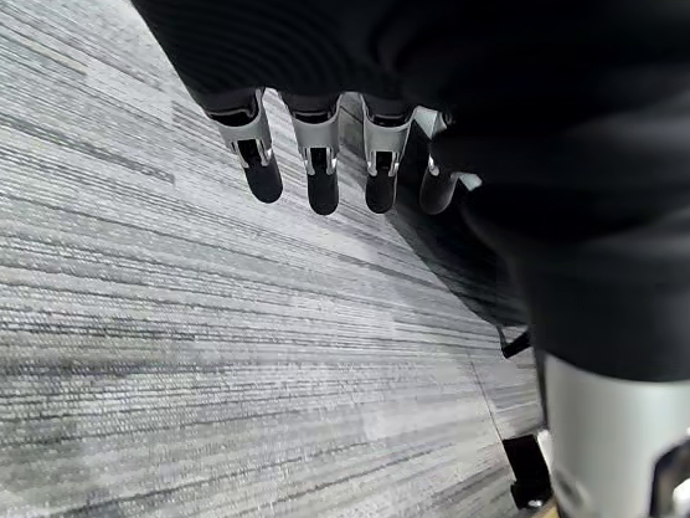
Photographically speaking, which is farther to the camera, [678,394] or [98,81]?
[98,81]

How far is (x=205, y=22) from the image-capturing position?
0.249 feet

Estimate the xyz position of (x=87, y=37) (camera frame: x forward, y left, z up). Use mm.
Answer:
(438, 278, 237)

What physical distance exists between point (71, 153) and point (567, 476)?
41.9 centimetres

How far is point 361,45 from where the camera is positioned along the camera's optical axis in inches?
2.73

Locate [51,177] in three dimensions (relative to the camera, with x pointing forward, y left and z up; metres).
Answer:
(0.326, 0.240, 0.066)

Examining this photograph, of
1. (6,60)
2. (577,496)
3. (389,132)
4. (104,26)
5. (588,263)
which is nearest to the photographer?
(588,263)

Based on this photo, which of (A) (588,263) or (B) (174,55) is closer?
(A) (588,263)

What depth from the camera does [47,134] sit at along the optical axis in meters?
0.343

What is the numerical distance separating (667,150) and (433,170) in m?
0.122

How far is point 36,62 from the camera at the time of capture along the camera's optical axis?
0.373 meters

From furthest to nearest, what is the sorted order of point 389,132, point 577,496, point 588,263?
point 389,132, point 577,496, point 588,263

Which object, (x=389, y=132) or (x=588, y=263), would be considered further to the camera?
(x=389, y=132)

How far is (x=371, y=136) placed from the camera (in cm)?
15.8

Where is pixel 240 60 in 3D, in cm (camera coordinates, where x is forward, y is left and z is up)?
(8.3, 2.1, 4.0)

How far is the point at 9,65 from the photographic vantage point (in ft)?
1.150

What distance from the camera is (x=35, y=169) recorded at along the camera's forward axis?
1.046ft

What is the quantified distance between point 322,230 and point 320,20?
532mm

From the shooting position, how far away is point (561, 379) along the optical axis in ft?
0.228

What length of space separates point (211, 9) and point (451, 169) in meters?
0.051

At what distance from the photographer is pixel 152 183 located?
1.312 feet

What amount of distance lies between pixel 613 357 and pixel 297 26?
0.252 feet

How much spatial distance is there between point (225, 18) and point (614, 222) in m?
0.073
